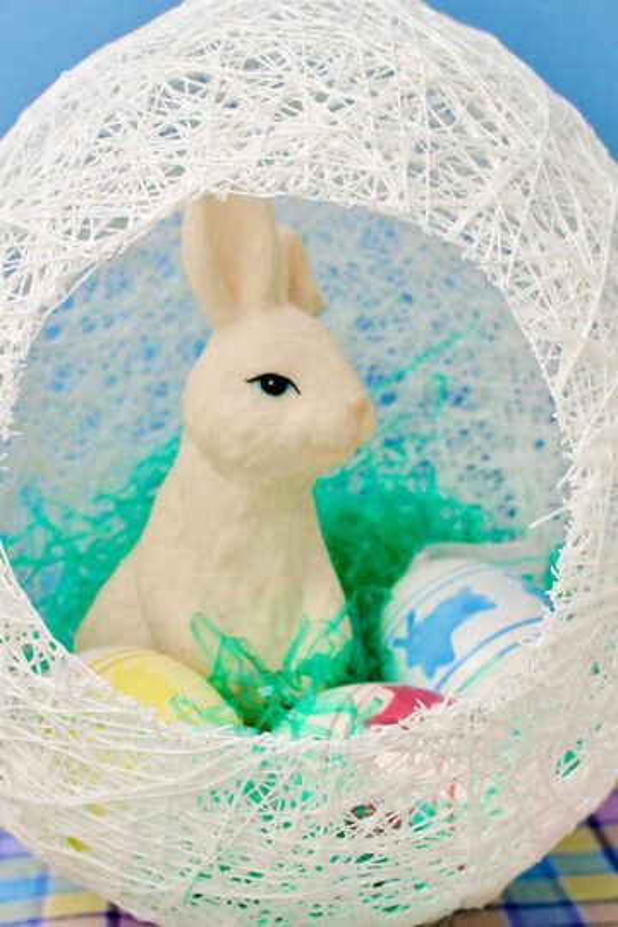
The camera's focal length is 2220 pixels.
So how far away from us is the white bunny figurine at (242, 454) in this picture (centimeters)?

57.3 cm

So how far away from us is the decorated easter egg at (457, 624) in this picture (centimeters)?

59.5 cm

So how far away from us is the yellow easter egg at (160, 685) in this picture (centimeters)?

55.7 cm

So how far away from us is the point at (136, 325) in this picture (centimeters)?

66.5 cm

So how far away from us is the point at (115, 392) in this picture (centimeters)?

66.7 cm

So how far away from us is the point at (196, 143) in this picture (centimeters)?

51.4 cm

